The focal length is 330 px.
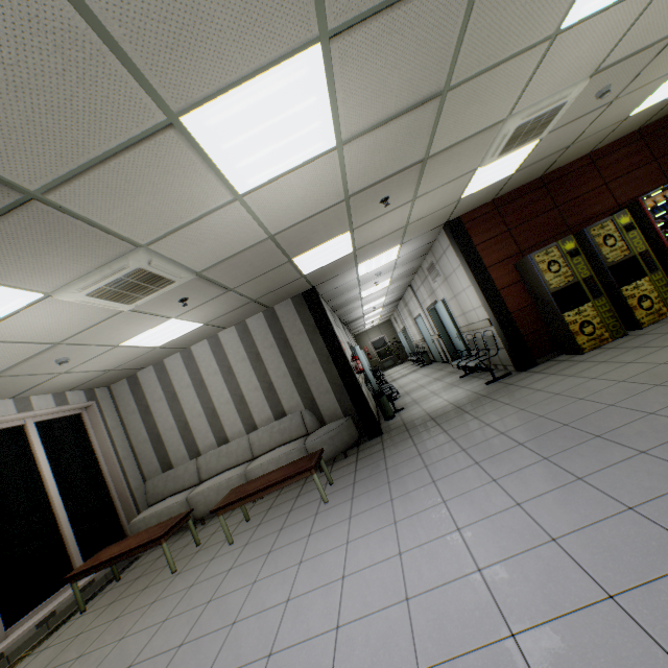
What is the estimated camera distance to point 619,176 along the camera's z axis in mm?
6469

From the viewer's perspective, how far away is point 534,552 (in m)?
2.06

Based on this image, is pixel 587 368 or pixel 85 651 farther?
pixel 587 368

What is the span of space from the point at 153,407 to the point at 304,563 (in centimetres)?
539

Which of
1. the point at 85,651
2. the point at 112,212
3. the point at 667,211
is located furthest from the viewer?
the point at 667,211

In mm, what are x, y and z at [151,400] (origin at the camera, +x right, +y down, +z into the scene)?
(-3913, 1424, 7176)

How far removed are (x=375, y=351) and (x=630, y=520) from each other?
74.9ft

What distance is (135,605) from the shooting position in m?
3.98

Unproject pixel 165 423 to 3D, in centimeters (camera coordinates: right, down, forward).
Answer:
(-359, 190, 711)

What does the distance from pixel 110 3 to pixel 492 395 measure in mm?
6262

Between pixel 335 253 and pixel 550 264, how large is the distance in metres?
3.75

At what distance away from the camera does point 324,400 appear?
6789 mm

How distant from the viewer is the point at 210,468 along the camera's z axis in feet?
22.1

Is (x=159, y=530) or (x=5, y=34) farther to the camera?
(x=159, y=530)

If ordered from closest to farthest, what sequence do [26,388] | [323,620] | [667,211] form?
[323,620] → [26,388] → [667,211]

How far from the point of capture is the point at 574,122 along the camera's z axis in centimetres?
477

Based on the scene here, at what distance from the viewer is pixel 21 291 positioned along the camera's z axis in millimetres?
2902

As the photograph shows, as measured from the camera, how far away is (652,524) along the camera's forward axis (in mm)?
1878

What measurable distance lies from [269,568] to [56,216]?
11.8 ft

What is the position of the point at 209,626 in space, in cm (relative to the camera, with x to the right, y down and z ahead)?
(-107, 251, 287)

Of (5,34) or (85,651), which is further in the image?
(85,651)

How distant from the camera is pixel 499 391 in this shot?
5809mm

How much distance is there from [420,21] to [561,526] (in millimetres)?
3354
